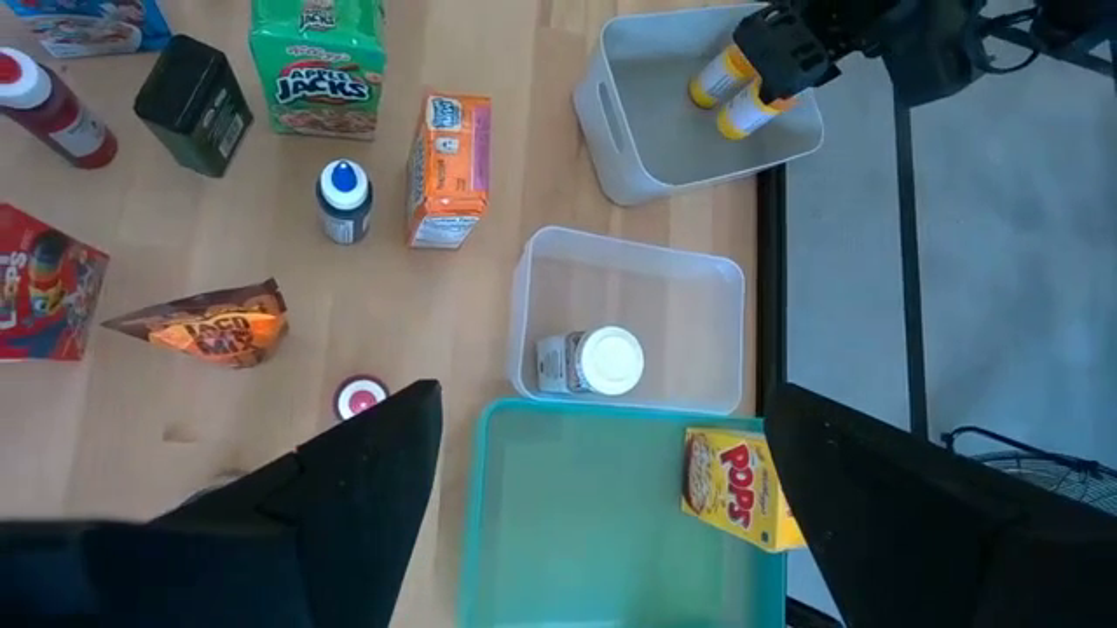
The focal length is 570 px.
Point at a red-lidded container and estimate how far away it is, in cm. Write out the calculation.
Position in the image: (41, 103)
Edge pixels: (34, 133), (68, 87)
Size in the image = √((68 − 34)² + (133 − 87)²) = 57 px
True size ≈ 3.3 cm
Distance from the camera = focal length × true size ÷ size in the image = 570 × 3.3 ÷ 57 = 33.0 cm
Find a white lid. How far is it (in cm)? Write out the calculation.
Position in the image: (611, 354)
Edge pixels: (610, 327), (610, 395)
Size in the image = 395 − 327 = 68 px
True size ≈ 4.4 cm
Distance from the camera = focal length × true size ÷ size in the image = 570 × 4.4 ÷ 68 = 36.9 cm
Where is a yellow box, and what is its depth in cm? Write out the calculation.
Position in the image: (735, 498)
Edge pixels: (741, 536), (748, 433)
Size in the image = √((748 − 741)² + (536 − 433)²) = 103 px
True size ≈ 7.5 cm
Distance from the camera = focal length × true size ÷ size in the image = 570 × 7.5 ÷ 103 = 41.5 cm
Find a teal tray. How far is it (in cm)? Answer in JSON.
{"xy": [587, 555], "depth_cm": 46.2}
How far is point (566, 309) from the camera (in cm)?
48.3
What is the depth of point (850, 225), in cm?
173.5
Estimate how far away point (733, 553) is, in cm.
50.5
